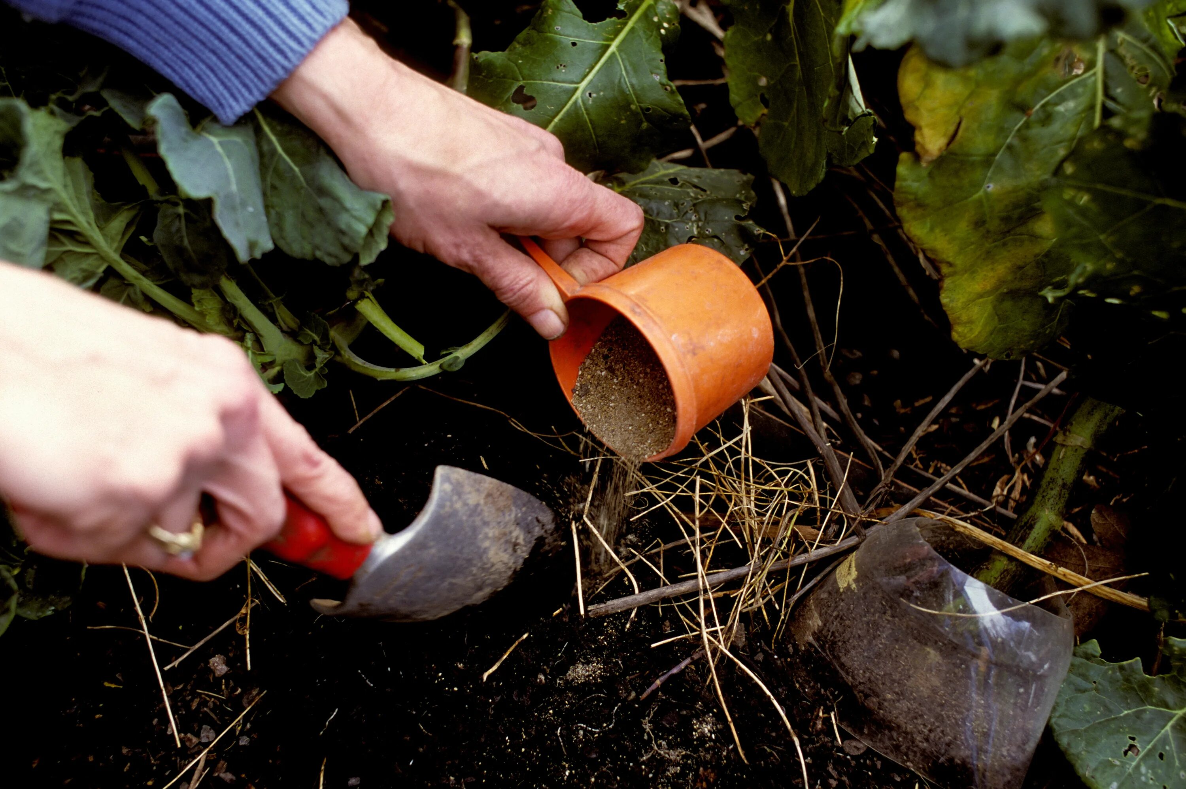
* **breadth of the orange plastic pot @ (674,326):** 7.7 centimeters.
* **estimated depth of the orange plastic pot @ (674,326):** 28.7 centimeters.
